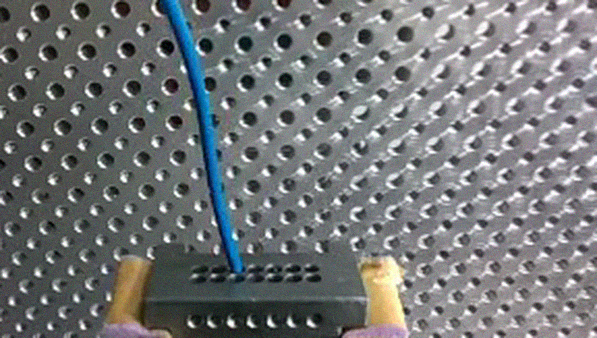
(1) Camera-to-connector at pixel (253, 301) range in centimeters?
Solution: about 9.7 cm
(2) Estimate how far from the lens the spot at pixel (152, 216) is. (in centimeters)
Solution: about 35.1 cm
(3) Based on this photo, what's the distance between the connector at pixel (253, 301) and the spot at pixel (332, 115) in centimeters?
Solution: about 23.6 cm
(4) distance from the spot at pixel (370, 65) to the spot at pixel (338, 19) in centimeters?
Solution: about 2.8 cm
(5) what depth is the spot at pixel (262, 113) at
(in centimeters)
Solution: about 32.4 cm
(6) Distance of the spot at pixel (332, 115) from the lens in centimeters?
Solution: about 32.7 cm
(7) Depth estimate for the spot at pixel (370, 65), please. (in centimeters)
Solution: about 31.7 cm
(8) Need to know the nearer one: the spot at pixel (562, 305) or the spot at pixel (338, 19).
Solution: the spot at pixel (338, 19)
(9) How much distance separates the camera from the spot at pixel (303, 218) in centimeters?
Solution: about 34.9 cm
